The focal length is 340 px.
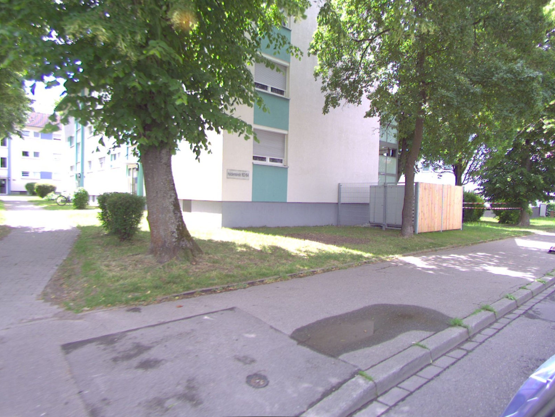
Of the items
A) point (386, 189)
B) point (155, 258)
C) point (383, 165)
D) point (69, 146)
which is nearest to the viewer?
point (155, 258)

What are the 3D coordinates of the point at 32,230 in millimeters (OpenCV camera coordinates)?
(-7264, 624, 9942)

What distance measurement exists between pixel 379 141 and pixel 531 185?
11.0 m

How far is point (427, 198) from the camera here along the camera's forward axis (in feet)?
44.6

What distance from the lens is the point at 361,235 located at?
11789 mm

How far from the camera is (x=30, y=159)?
4508 cm

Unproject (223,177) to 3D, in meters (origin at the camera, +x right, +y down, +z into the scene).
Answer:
(-1.89, -1.03, 11.87)

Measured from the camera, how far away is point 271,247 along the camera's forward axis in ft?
28.3

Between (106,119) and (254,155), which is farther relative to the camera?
(254,155)

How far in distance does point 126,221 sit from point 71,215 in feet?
25.6

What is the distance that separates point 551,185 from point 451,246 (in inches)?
622

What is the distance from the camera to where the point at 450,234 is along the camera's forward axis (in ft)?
44.1

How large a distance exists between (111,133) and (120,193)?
385 cm

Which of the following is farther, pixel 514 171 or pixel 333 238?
pixel 514 171

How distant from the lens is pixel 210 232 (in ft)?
33.5

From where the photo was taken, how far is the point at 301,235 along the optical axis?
11172 millimetres

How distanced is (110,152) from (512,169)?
2429cm

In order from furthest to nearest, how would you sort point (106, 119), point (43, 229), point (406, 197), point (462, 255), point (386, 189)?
point (386, 189) → point (406, 197) → point (43, 229) → point (462, 255) → point (106, 119)

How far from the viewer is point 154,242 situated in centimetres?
626

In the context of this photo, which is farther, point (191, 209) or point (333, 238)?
point (191, 209)

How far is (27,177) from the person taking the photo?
4498 cm

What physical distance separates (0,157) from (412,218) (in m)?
55.3

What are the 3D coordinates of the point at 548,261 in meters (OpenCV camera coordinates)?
(6.95, 1.31, 9.12)
